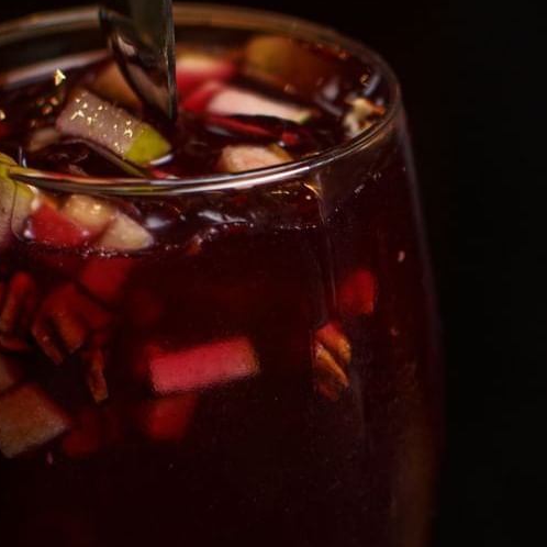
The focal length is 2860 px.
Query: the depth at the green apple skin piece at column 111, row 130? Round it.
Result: 0.42 m.
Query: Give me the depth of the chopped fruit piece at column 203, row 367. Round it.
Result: 0.40 m.
